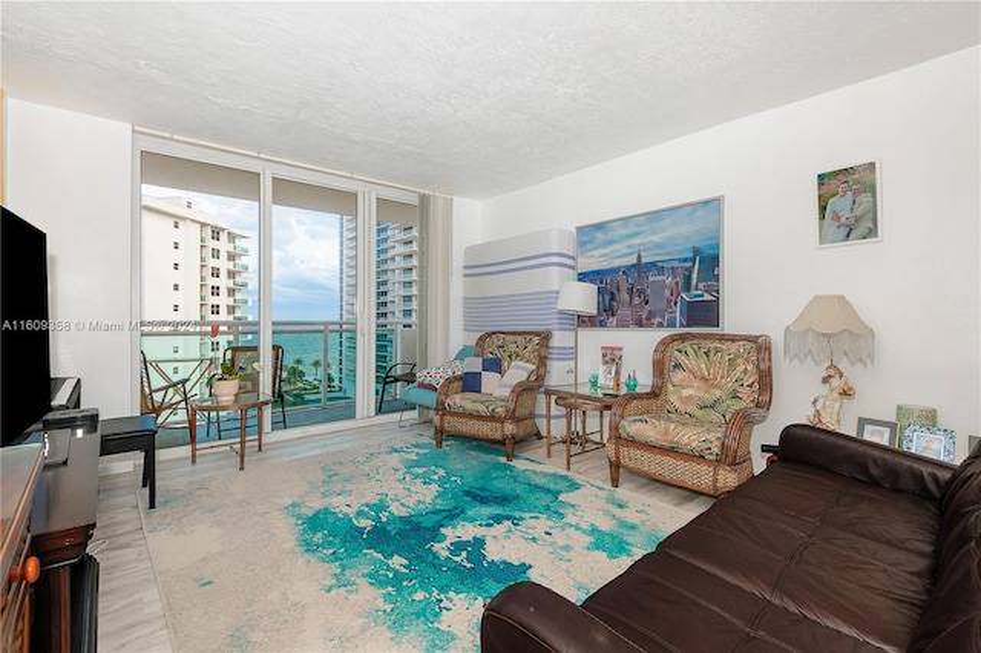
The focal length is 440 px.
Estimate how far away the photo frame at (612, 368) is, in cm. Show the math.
Opposite edges: (617, 345), (614, 391)
Actual span ≈ 39.8 cm
Apparent span = √((617 − 614)² + (391 − 345)²) = 46 px
Distance from the camera = focal length × actual span ÷ apparent span = 440 × 39.8 ÷ 46 = 380.7 cm
